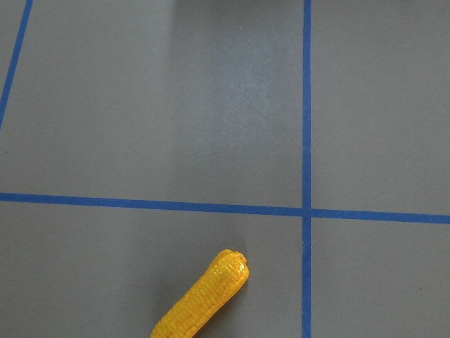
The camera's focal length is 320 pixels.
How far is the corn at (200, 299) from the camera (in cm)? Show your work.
Real size ≈ 3.4 cm
Edge pixels: (189, 290), (214, 312)
Apparent size = sqrt((214 - 189)^2 + (312 - 290)^2) = 33 px
Distance = focal length * real size / apparent size = 320 * 3.4 / 33 = 33.0 cm
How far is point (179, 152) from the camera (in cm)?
40.5
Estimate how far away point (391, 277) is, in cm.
36.3
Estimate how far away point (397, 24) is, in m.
0.437
